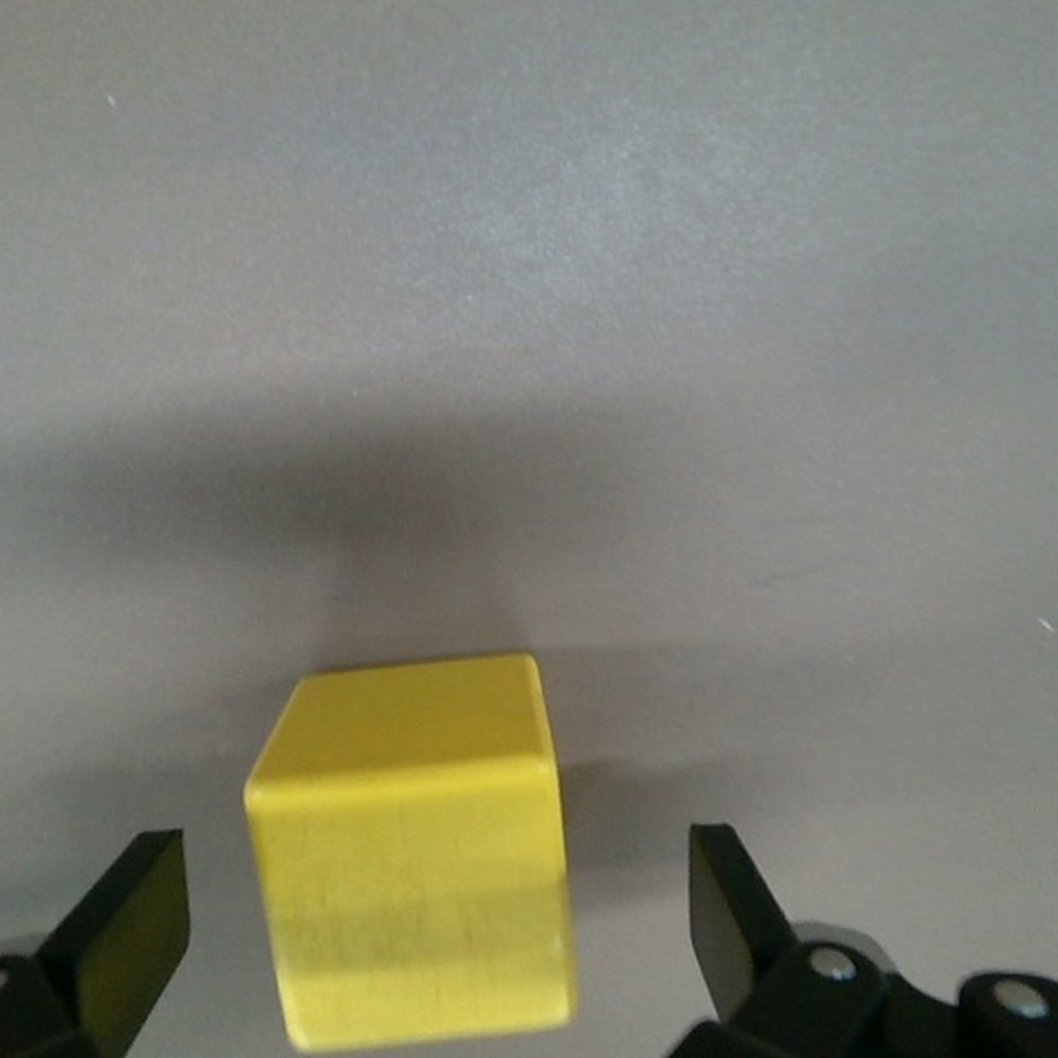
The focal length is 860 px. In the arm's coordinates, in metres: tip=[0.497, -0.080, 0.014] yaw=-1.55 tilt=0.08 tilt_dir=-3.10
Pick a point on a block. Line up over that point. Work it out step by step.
Block: pixel (413, 873)
Spot straight below the gripper: (438, 842)
Gap right in the image ≈ -0.002 m
Gap up in the image ≈ 0.012 m, after correcting for the viewing angle (in raw pixels, the point is below the landing spot)
Image right, in the arm's axes = (cos(yaw), sin(yaw)) = (cos(-1.55), sin(-1.55)) = (0.021, -1.000)
Image up, in the arm's axes = (-sin(yaw), cos(yaw)) = (1.000, 0.021)
Move = gap right × image right + gap up × image up = -0.002 × (0.021, -1.000) + 0.012 × (1.000, 0.021) = (0.012, 0.002) m
Target = tip + move = (0.497, -0.080) + (0.012, 0.002) = (0.509, -0.078) m
Length of the move = √(0.012² + 0.002²) = 0.012 m
Lined up to begin with (within 0.02 m)? 0.012 < 0.02, so yes
